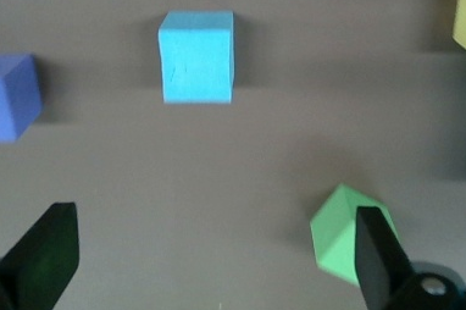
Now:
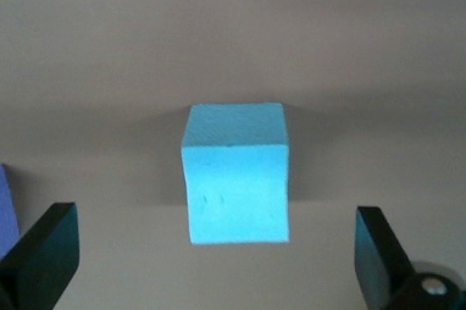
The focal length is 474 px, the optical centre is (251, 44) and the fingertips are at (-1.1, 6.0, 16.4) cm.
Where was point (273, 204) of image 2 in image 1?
[221, 74]
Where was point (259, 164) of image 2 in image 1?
[211, 44]
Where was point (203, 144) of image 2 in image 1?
[172, 28]
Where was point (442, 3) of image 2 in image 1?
out of view
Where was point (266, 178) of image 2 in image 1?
[216, 55]
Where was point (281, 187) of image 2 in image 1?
[227, 62]
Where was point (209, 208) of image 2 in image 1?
[176, 75]
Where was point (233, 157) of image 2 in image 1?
[193, 39]
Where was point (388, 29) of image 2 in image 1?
out of view
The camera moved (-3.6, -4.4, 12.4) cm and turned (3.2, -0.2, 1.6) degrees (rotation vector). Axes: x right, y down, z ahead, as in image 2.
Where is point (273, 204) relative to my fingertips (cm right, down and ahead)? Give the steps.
Same point in image 1: (221, 74)
Lens distortion: small
Without the rotation = (221, 74) rotated by (-3.2, 0.2, -1.6) degrees = (224, 101)
Shift in y = 101 - 204 = -103 px
Pixels from centre = 101 - 44 = 57 px
Depth = (focal length × move down - pixels from centre × move ahead) / shift = (474 × (-4.4) - 57 × 12.4) / (-103) = (-2085.6 - 706.8) / (-103) = -2792.4 / (-103) = 27.1 cm
Right of the camera = (x - centre x) × depth / focal length = (273 - 251) × 27.1 / 474 = 1.3 cm
Down from the camera = (y - centre y) × depth / focal length = (204 - 44) × 27.1 / 474 = 9.1 cm
From the fingertips = (right, down, depth) - fingertips = (1.3, 9.1, 27.1) - (-1.1, 6.0, 16.4) = (2.4, 3.1, 10.7) cm
If I closed now, would that point be between the fingertips? no
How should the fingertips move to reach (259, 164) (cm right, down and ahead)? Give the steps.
Same point in image 1: (211, 44)
Lens distortion: small
Without the rotation = (211, 44) rotated by (-3.2, 0.2, -1.6) degrees = (213, 72)
Shift in y = 72 - 164 = -92 px
Pixels from centre = 72 - 44 = 28 px
Depth = (focal length × move down - pixels from centre × move ahead) / shift = (474 × (-4.4) - 28 × 12.4) / (-92) = (-2085.6 - 347.2) / (-92) = -2432.8 / (-92) = 26.4 cm
Right of the camera = (x - centre x) × depth / focal length = (259 - 251) × 26.4 / 474 = 0.4 cm
Down from the camera = (y - centre y) × depth / focal length = (164 - 44) × 26.4 / 474 = 6.7 cm
From the fingertips = (right, down, depth) - fingertips = (0.4, 6.7, 26.4) - (-1.1, 6.0, 16.4) = (1.5, 0.7, 10.0) cm
If I closed now, would that point be between the fingertips? no
